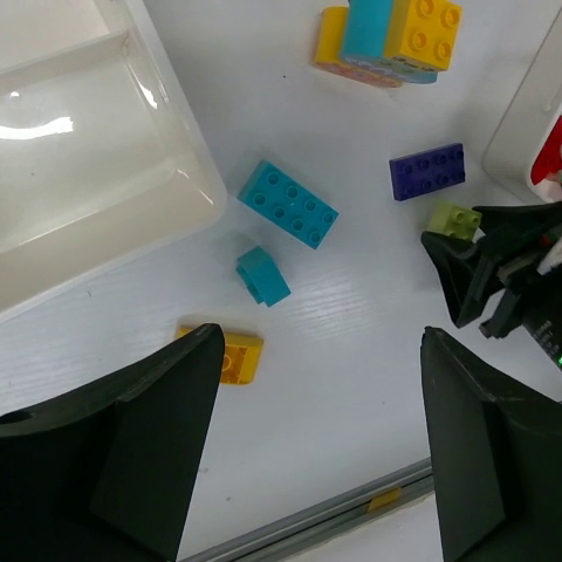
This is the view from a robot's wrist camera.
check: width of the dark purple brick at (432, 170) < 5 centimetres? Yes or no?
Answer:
yes
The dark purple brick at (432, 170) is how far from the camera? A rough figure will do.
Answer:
approx. 36 centimetres
